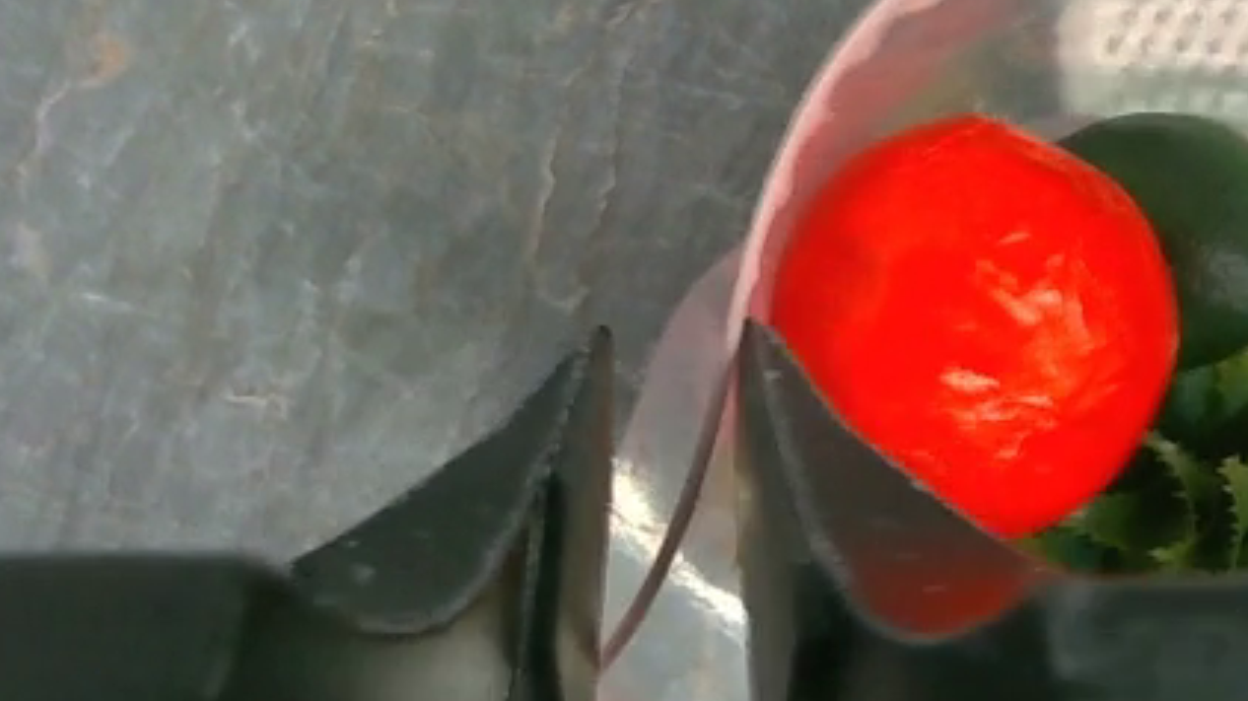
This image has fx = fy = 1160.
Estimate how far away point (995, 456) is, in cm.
19.6
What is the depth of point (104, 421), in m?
0.421
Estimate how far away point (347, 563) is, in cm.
7.8
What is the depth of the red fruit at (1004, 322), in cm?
20.6
